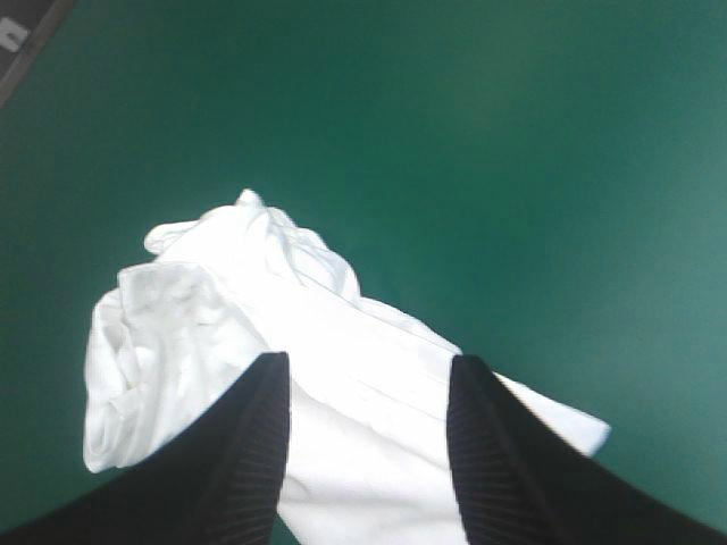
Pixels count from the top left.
Estimate the camera's range to the spot at (512,194). In m, please.
=> 0.329
Give the depth of the spot at (311,118) relative to the camera. In m, please.
=> 0.414
Taking the spot at (499,132) as the closer one, how much farther is the spot at (30,323)? In m, please.
=> 0.142
How much farther off is the spot at (30,249) than the spot at (352,443)? In m, please.
=> 0.193
Depth of the spot at (292,295) from the viewer? In m, please.
=> 0.338
How far off is the spot at (311,118) from the spot at (30,323)? In m, please.
=> 0.303
